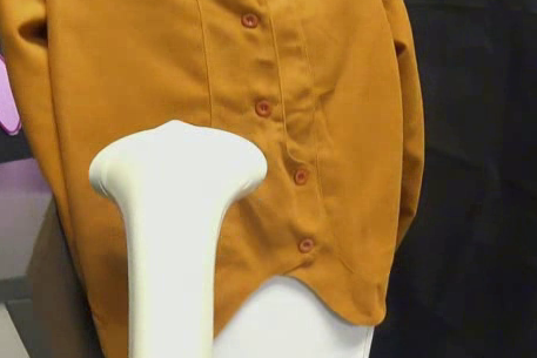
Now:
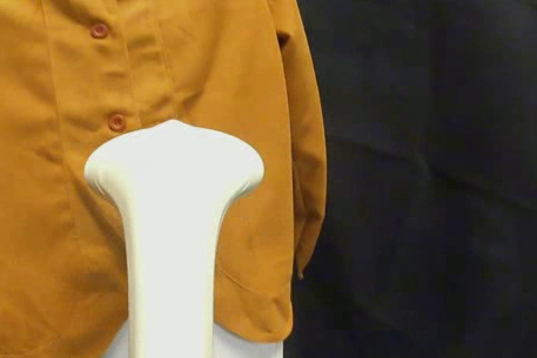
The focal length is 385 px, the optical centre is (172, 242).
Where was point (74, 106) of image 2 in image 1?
[225, 88]
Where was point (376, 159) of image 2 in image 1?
[451, 163]
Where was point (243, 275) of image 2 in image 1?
[356, 260]
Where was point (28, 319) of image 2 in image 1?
hidden
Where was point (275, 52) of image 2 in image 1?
[393, 59]
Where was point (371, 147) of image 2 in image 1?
[447, 152]
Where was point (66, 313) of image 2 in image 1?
hidden
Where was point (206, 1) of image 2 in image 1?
[338, 6]
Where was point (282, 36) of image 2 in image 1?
[398, 45]
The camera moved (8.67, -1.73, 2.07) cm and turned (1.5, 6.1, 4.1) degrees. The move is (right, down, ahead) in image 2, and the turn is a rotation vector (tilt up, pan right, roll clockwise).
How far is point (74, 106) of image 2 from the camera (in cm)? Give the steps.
In image 1: (225, 88)
Lens distortion: too large to triangulate
Depth ≈ 30.4 cm
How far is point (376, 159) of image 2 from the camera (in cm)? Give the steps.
In image 1: (451, 163)
Lens distortion: too large to triangulate
Depth ≈ 65.8 cm
